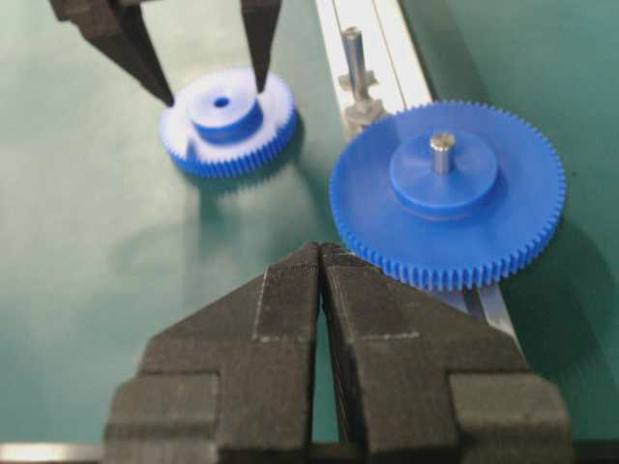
**Question:** Which object, the larger gear near (447, 193) or the shaft near (355, 57), has more distance to the camera?
**Answer:** shaft

**Question:** How much distance separates the camera from the point at (49, 309) (cm)? No need to be exact.
**Answer:** 43

**Question:** I'd like the distance from the camera to the point at (555, 109). Use cm. No need to be exact.
**Answer:** 45

**Question:** Quick one: how much further out is the point at (380, 130) than the point at (451, 248) (cm)? No need to be exact.
**Answer:** 6

